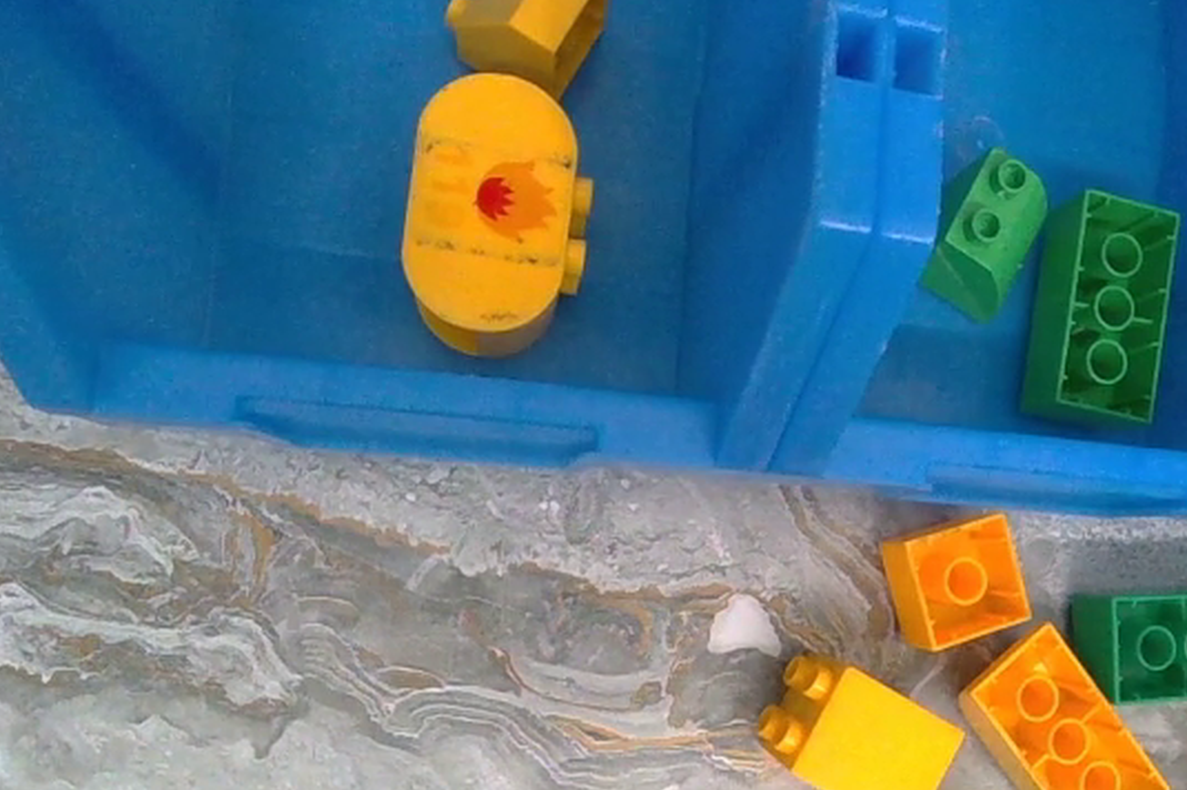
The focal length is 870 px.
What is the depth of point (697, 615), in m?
0.251
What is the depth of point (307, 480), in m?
0.232
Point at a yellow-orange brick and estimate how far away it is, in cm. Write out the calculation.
Pixel: (1037, 709)
Edge pixels: (1012, 779), (1111, 708)
Apparent size = √((1111 - 1012)² + (779 - 708)²) = 122 px
Real size ≈ 3.5 cm
Depth = focal length × real size / apparent size = 870 × 3.5 / 122 = 25.0 cm
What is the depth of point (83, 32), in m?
0.156
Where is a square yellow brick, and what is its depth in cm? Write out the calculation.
Pixel: (952, 575)
Edge pixels: (893, 600), (1019, 568)
Apparent size = √((1019 - 893)² + (600 - 568)²) = 130 px
Real size ≈ 3.6 cm
Depth = focal length × real size / apparent size = 870 × 3.6 / 130 = 24.1 cm
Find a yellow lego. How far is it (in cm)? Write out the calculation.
Pixel: (844, 731)
Edge pixels: (784, 698), (937, 785)
Apparent size = √((937 - 784)² + (785 - 698)²) = 176 px
Real size ≈ 4.6 cm
Depth = focal length × real size / apparent size = 870 × 4.6 / 176 = 22.7 cm
